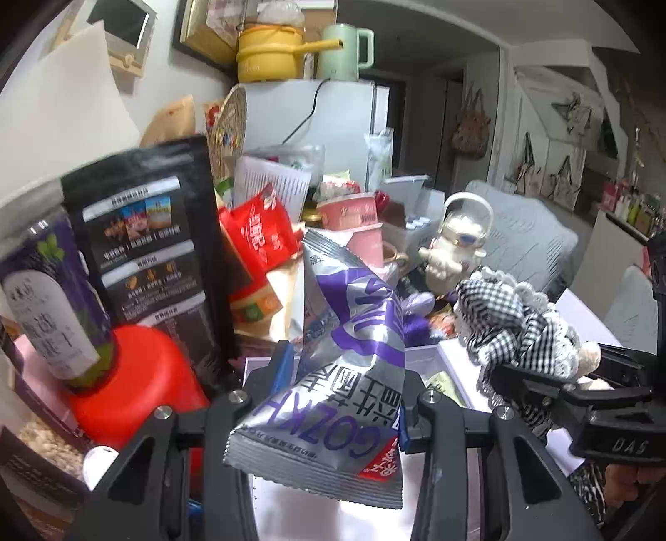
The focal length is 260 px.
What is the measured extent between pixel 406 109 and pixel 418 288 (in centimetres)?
359.4

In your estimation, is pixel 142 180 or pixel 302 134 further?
pixel 302 134

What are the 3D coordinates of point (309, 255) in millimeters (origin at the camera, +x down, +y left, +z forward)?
(-12, 10, 119)

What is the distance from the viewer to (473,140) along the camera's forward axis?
1.631 meters

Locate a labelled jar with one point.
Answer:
(50, 304)

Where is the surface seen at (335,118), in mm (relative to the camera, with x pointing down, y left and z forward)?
(-542, -14, 726)

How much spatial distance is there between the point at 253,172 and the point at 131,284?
0.947 feet

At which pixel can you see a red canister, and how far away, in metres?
(137, 383), 0.110 metres

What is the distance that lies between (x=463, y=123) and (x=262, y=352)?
234.1 centimetres

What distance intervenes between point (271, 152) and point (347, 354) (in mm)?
434

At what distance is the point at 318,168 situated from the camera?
41.4 centimetres

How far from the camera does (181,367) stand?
0.457 feet

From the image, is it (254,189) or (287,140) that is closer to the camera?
(254,189)

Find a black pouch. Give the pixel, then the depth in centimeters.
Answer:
(154, 250), 16.9 centimeters

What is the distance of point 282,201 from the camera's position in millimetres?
382

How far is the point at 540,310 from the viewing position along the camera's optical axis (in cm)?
11.8

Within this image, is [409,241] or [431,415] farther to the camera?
[409,241]

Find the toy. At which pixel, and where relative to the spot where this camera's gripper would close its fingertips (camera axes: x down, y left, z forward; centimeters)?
(516,329), offset (-0.8, -10.3, -1.8)

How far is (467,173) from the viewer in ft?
6.267

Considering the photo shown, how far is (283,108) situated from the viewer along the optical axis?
688mm

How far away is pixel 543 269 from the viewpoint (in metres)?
0.419

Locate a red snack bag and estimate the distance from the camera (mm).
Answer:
(258, 237), 347 mm
